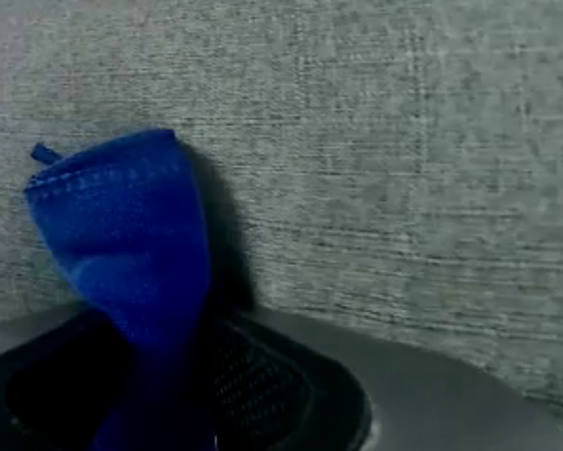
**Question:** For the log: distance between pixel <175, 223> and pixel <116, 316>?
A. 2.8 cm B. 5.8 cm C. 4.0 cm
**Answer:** C. 4.0 cm

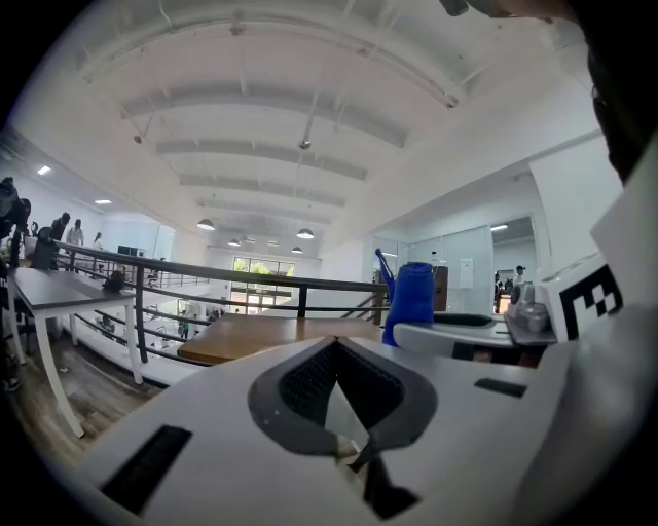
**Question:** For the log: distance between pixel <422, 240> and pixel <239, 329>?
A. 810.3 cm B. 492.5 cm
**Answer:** B. 492.5 cm

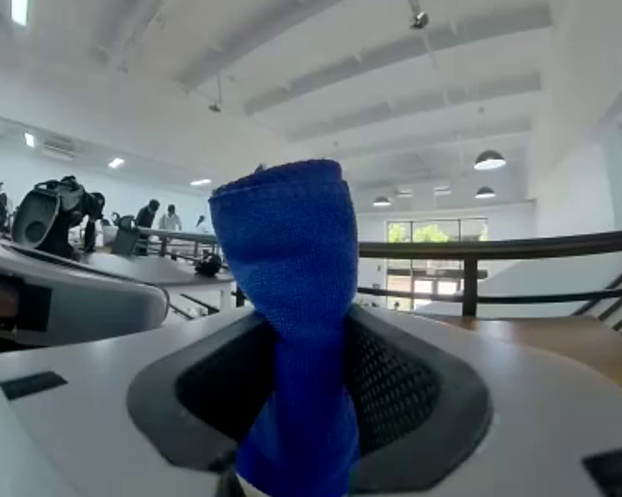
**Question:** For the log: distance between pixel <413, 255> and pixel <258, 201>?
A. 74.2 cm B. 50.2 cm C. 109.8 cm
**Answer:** C. 109.8 cm

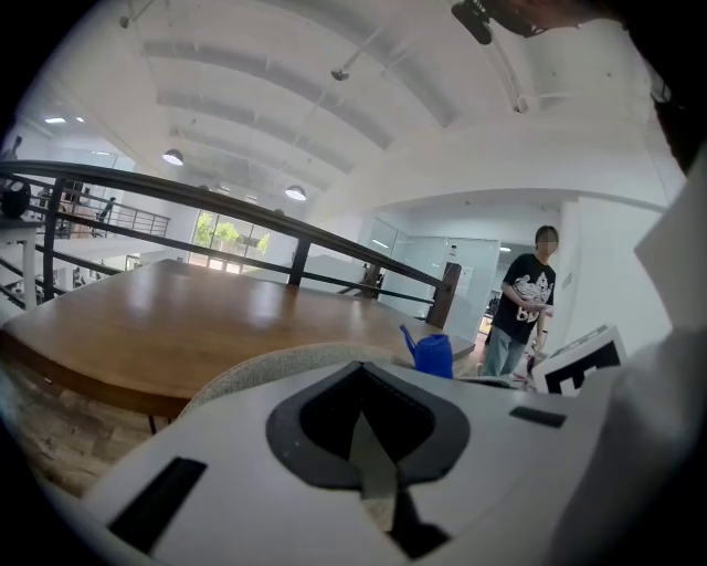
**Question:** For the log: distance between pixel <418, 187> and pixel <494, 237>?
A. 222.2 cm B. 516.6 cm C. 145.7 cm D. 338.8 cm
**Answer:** A. 222.2 cm

